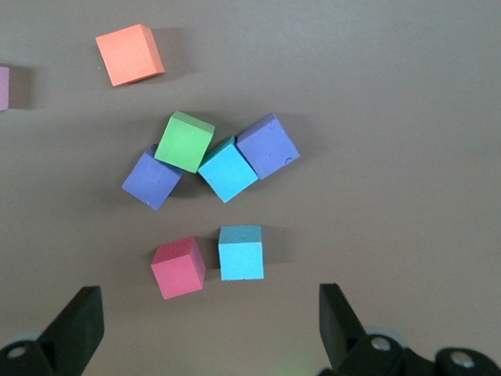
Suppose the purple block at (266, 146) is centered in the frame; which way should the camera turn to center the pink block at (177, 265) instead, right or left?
Left
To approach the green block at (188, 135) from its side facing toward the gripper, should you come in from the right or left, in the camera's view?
Right
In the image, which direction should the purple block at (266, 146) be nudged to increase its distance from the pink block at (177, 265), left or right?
Right
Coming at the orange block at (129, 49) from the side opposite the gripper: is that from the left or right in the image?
Left
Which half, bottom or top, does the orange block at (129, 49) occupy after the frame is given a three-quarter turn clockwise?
Bottom
